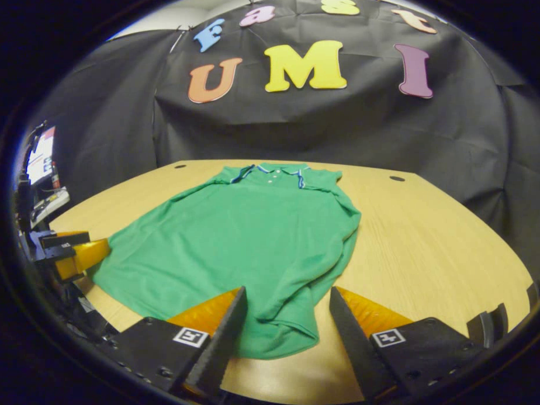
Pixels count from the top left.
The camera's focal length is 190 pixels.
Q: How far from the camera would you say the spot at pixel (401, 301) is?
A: 0.119 m.
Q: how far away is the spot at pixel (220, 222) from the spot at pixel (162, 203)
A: 0.174 m.
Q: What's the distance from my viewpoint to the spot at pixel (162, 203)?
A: 0.360 m.
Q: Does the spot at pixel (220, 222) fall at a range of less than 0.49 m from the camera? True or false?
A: True.
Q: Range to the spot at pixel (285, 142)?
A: 0.764 m.
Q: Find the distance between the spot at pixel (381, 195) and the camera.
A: 0.377 m.
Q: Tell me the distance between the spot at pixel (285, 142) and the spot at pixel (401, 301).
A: 0.763 m.
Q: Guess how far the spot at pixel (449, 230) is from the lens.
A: 0.212 m.
